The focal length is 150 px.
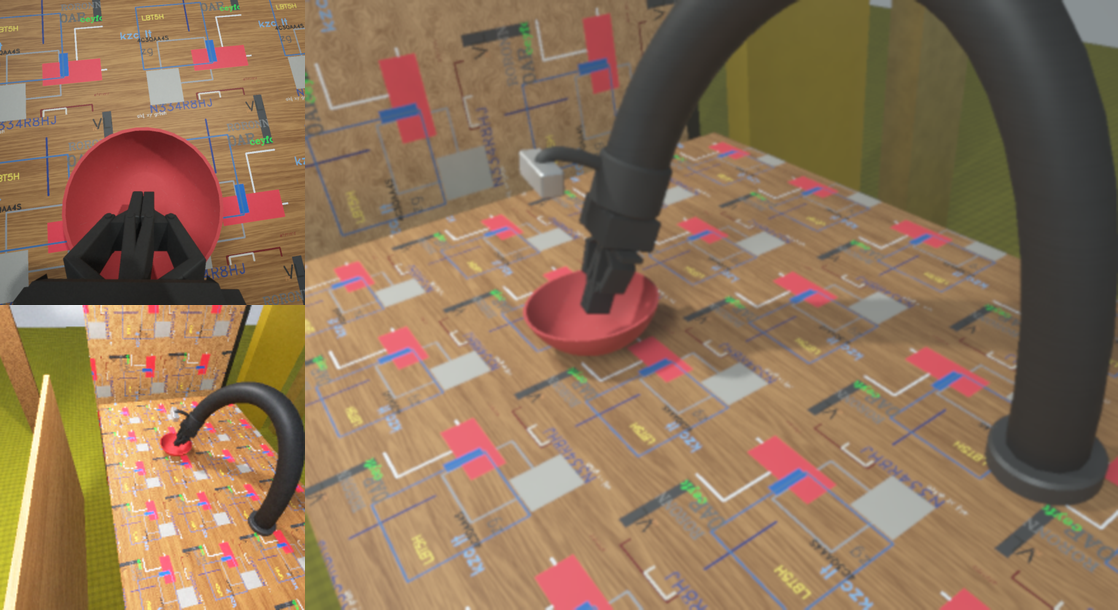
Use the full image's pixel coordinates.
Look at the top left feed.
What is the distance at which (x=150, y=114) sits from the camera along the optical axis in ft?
0.614

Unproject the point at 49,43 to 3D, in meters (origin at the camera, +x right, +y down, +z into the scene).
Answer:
(-0.137, -0.146, 0.197)

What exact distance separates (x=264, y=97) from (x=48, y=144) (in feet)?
0.925

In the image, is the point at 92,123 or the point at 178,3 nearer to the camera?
the point at 92,123

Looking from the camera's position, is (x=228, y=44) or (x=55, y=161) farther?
(x=228, y=44)

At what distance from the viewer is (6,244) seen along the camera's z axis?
0.161m

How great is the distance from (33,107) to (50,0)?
0.524 feet

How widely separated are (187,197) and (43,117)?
7.79 inches

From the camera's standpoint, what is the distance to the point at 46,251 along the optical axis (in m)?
0.161

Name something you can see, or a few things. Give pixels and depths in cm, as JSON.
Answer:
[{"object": "bowl", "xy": [144, 171], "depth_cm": 17.2}]

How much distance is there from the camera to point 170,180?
17.1 centimetres

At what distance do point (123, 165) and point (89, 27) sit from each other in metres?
0.196

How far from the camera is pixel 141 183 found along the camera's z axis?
6.71 inches

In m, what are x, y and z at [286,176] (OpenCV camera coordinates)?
(0.164, 0.030, 0.181)

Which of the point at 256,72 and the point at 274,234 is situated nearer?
the point at 274,234

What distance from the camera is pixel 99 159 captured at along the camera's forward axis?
0.146 meters

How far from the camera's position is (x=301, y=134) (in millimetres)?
189

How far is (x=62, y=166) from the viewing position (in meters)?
0.175
